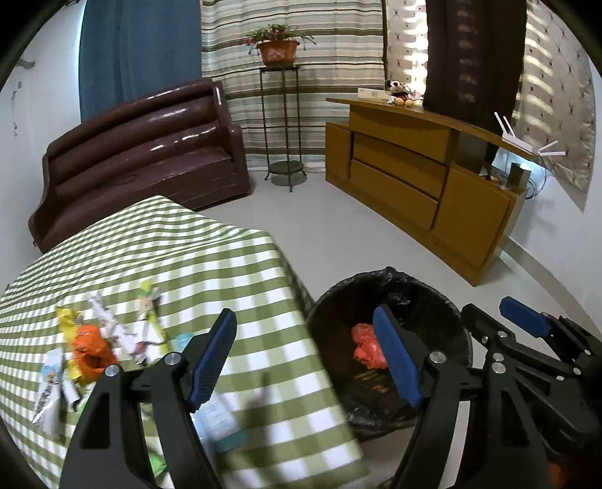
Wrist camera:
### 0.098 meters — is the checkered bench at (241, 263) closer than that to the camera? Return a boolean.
false

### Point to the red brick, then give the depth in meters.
This photo doesn't show any red brick.

